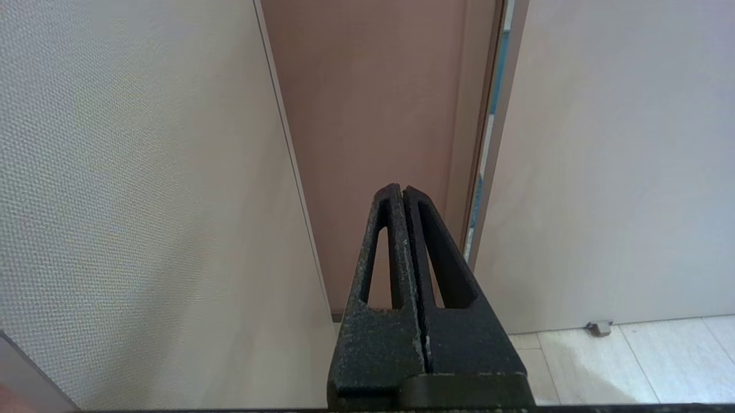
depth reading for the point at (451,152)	24 in
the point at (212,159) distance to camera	11 in
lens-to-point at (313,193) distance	26 in
